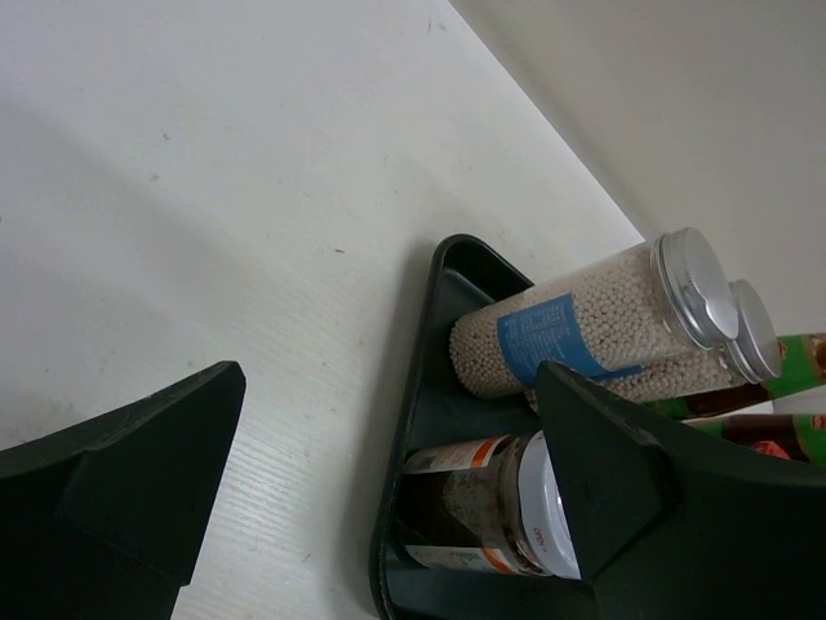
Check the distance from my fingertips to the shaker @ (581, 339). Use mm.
145 millimetres
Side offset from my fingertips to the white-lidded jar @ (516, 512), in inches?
2.0 inches right
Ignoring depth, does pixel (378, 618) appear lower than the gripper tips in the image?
yes
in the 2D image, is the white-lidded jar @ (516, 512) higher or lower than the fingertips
lower
